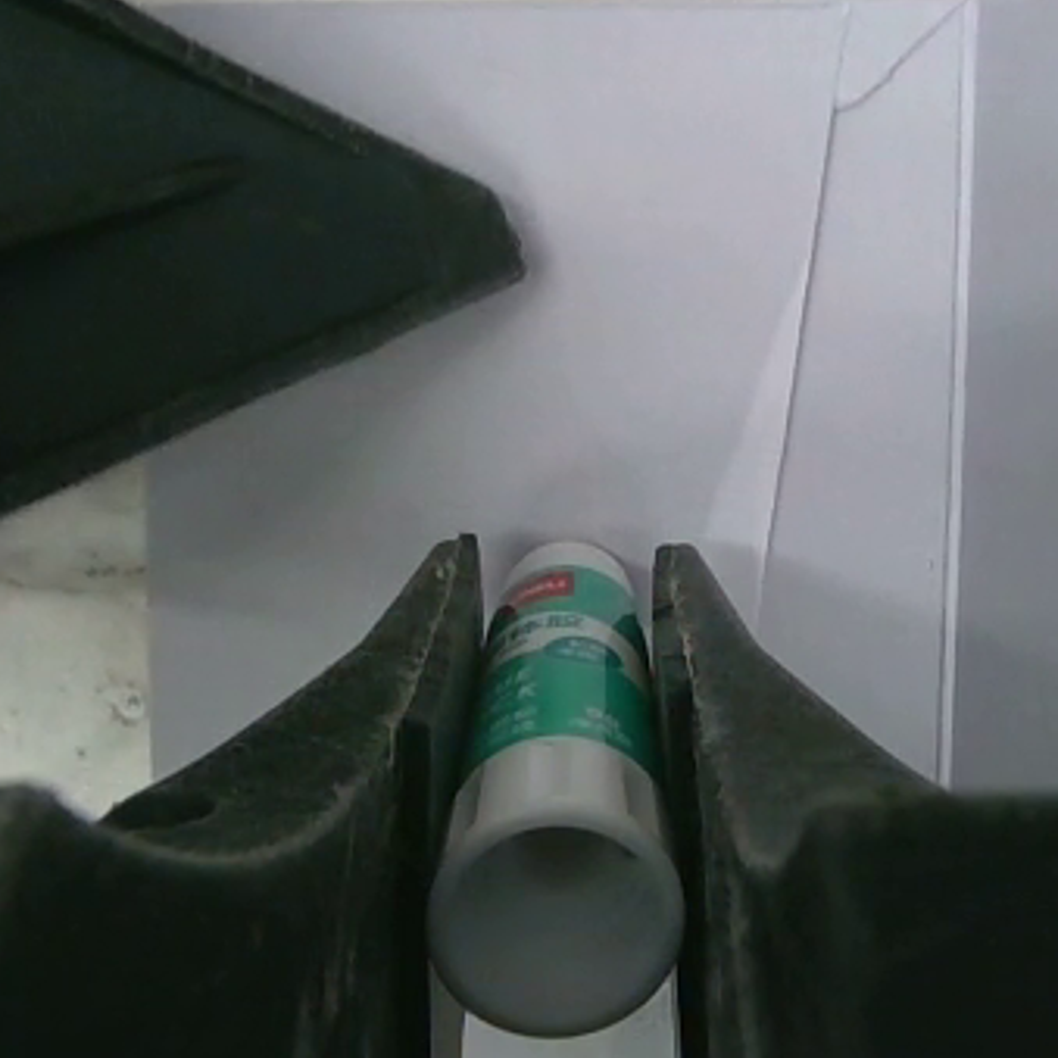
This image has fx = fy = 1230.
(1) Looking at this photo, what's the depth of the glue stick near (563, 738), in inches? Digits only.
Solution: 4.1
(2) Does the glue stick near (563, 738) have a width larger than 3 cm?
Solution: no
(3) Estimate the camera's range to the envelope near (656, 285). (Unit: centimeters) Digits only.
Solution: 16.1
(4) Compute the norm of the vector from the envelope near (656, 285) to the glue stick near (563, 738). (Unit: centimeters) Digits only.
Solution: 7.4
